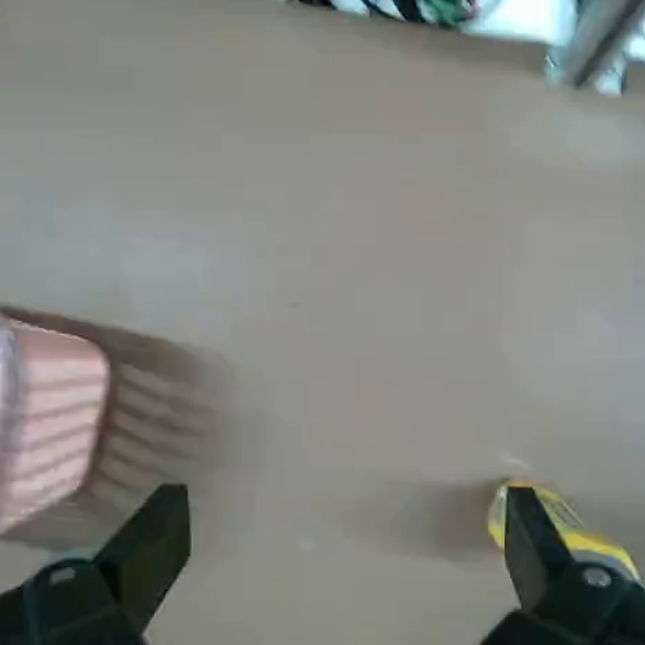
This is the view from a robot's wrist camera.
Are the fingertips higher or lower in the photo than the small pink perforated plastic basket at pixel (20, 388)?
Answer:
Lower.
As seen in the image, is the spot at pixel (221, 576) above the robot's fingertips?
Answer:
No.
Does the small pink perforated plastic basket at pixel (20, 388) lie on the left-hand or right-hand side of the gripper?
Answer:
Left.
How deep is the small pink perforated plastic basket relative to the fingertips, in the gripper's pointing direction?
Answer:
Around 17.9cm.
